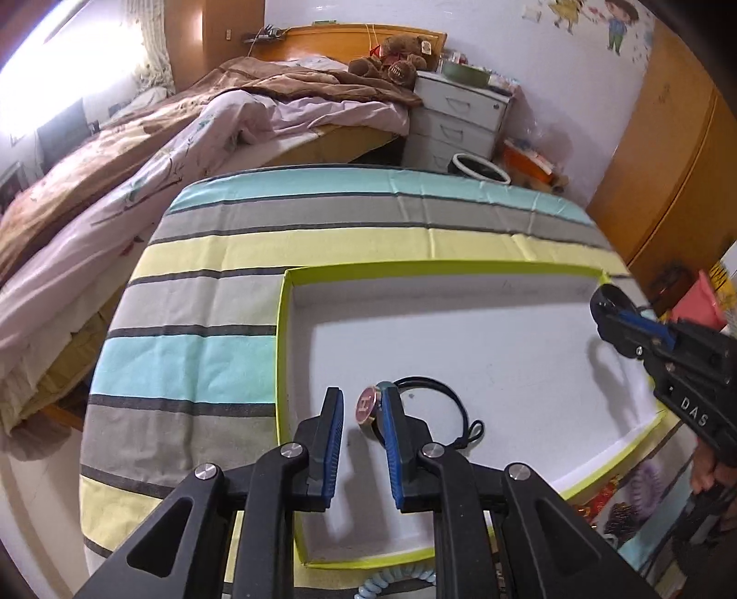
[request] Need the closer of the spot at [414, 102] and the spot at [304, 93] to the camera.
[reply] spot at [304, 93]
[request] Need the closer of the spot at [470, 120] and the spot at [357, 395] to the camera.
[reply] spot at [357, 395]
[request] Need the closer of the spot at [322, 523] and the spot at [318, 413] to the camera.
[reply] spot at [322, 523]
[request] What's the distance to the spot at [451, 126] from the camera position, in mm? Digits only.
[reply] 945
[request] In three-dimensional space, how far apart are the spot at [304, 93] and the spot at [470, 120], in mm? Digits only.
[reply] 668
